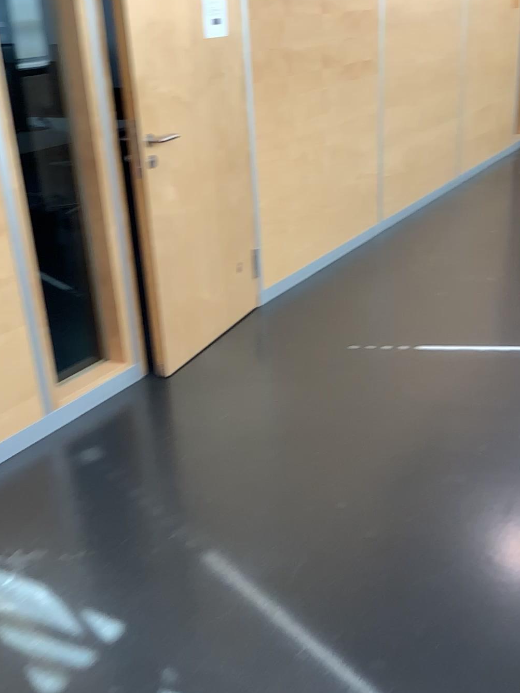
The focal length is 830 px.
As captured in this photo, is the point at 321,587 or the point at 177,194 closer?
the point at 321,587

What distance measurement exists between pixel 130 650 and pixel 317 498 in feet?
2.79

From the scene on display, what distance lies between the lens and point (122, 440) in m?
3.23

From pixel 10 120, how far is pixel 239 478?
148 cm

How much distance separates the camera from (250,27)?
415 centimetres

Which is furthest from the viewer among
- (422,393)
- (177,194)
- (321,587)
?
(177,194)

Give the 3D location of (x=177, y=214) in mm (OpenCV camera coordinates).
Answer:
(-371, -593, 3738)

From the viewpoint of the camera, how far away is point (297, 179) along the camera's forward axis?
4.75 metres

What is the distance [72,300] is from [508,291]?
2385mm

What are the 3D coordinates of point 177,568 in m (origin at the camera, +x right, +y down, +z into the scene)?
(-0.25, 0.66, 2.47)

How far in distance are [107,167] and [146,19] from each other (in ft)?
2.02

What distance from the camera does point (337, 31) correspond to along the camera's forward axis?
475 cm

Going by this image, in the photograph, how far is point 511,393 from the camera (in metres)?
3.41

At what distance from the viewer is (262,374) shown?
12.2 ft

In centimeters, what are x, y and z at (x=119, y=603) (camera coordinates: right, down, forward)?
(-40, 72, 234)

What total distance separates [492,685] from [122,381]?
7.06 feet

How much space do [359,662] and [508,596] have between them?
1.59 feet

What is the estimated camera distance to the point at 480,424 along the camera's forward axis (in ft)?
10.4

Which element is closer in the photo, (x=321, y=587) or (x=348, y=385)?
(x=321, y=587)

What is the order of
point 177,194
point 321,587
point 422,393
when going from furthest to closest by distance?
point 177,194
point 422,393
point 321,587

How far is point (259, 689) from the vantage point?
6.62 feet

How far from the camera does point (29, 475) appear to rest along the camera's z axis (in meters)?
3.04
